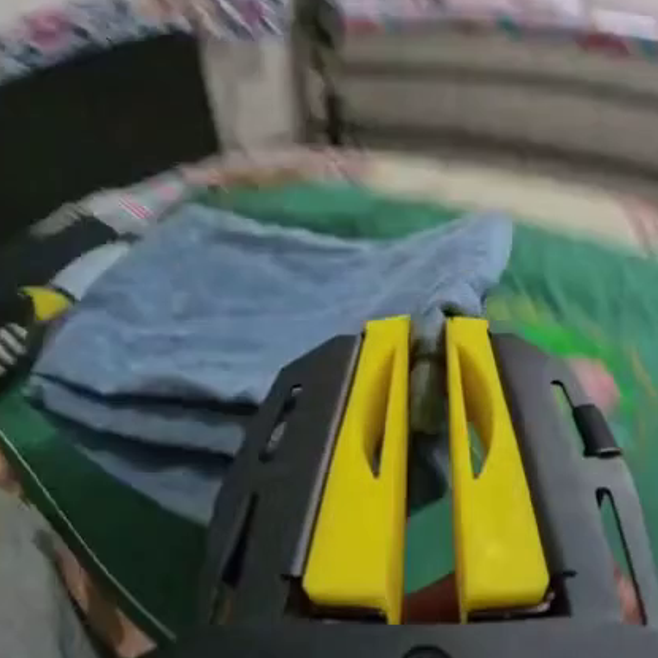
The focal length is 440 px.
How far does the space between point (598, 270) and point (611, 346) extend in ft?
0.60

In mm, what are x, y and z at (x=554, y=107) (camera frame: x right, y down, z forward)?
(770, -814, 1337)

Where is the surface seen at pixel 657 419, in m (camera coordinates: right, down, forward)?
(0.398, 0.115, 0.438)

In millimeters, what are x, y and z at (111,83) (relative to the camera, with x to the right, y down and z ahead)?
(-711, -737, 1212)

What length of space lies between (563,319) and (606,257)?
18.6 centimetres

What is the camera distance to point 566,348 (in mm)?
576

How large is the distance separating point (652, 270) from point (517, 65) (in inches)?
43.44

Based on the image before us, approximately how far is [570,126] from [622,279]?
3.362 ft

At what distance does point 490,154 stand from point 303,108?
3.119 feet

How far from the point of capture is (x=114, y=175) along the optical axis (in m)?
1.34

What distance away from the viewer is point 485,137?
1.58 m

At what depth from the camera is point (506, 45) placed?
1.31 m

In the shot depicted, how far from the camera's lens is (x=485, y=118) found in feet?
5.02

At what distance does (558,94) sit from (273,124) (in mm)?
1233

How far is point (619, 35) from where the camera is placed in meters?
1.04

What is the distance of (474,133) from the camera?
1.60 metres

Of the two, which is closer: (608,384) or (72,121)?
(608,384)

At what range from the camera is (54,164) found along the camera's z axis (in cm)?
117.3

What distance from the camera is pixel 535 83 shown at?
1.33 m

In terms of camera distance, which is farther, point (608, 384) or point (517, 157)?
point (517, 157)
